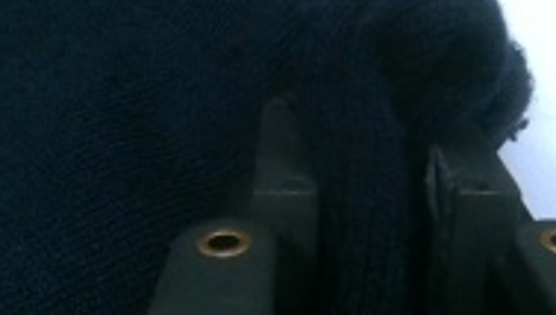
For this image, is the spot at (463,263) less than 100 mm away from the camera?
yes
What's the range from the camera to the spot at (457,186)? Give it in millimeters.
Depth: 75 mm.
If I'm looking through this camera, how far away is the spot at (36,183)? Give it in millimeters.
About 128 mm from the camera.
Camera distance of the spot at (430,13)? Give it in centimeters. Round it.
Maybe 9 cm.
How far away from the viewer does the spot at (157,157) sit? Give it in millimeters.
The spot at (157,157) sits about 131 mm away.
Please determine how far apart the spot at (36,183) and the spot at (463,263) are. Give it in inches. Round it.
Close to 3 in.
